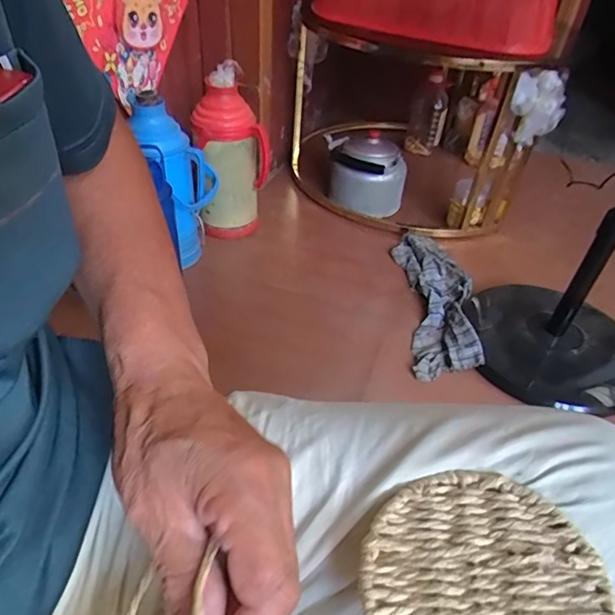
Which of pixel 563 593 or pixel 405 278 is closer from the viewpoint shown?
pixel 563 593

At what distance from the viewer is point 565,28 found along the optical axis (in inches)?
53.04

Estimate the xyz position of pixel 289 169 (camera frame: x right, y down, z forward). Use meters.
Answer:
(-0.058, -0.430, 1.549)

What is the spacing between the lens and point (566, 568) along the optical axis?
0.23 meters

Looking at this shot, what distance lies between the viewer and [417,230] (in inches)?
55.81

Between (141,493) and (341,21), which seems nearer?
(141,493)

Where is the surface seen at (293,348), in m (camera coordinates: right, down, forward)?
(-0.031, 0.091, 1.105)

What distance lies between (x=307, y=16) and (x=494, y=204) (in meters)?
0.72

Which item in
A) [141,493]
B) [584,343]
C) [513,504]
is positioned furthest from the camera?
[584,343]

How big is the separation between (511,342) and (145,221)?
908 millimetres

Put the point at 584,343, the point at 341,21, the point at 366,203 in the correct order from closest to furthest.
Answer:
1. the point at 584,343
2. the point at 341,21
3. the point at 366,203

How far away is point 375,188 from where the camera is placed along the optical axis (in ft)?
4.52

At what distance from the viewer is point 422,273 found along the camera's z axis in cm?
120.7

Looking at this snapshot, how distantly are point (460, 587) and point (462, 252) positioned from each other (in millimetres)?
1168

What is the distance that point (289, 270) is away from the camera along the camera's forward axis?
4.320ft

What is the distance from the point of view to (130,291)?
0.29m

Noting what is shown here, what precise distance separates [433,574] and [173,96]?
4.350ft

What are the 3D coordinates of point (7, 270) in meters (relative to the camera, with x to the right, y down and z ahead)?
(-0.115, -0.014, 0.192)

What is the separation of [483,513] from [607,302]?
1.24m

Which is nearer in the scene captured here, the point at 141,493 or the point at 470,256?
the point at 141,493

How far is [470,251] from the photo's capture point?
1.29 metres

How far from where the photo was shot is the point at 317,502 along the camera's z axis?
0.29 m

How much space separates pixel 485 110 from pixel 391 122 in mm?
371
